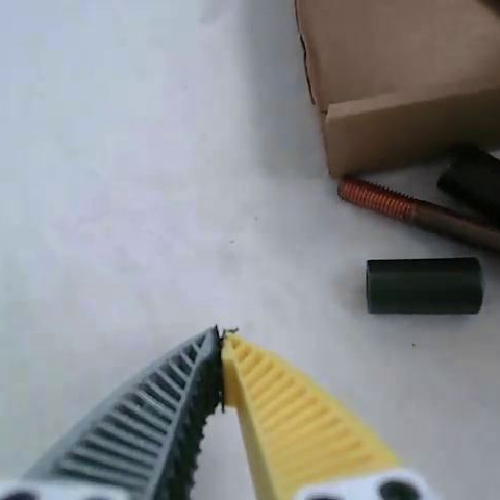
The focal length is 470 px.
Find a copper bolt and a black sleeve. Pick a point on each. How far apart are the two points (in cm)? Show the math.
Copper bolt: pixel (444, 219), depth ~ 16.2 cm
Black sleeve: pixel (423, 286), depth ~ 15.0 cm
Difference in the image plane ~ 2.5 cm
Depth difference = 16.2 - 15.0 = 1.2 cm
Total distance = sqrt(difference in the image plane**2 + depth difference**2) = sqrt(2.5**2 + 1.2**2) = 2.8 cm
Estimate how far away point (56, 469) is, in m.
0.081
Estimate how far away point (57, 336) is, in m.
0.193
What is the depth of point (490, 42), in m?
0.184
